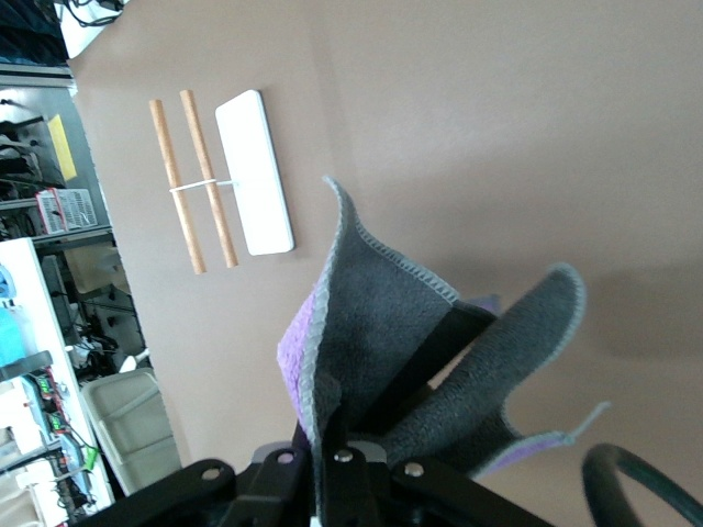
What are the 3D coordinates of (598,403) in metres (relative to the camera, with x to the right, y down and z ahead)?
(0.234, 0.132, 0.404)

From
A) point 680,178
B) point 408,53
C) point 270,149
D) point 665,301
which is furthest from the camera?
point 270,149

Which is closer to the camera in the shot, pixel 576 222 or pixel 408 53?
pixel 576 222

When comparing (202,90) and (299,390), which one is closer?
(299,390)

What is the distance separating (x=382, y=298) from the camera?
18.5cm

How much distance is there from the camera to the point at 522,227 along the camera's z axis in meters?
0.409

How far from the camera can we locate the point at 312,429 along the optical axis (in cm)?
13.0

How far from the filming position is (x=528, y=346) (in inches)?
7.42

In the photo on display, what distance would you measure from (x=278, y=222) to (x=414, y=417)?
49.3 centimetres

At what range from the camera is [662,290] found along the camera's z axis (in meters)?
0.348

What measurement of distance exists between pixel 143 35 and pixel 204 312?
0.519 m

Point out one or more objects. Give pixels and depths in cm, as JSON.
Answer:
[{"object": "towel", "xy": [374, 328], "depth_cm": 18.2}]

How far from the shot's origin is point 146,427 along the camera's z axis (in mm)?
1267

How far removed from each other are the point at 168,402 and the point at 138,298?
11.06 inches

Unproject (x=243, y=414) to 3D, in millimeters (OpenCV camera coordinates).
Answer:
(-222, 300, 850)

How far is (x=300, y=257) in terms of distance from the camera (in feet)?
2.062

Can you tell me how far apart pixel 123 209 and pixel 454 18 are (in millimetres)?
859

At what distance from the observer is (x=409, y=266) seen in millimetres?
192
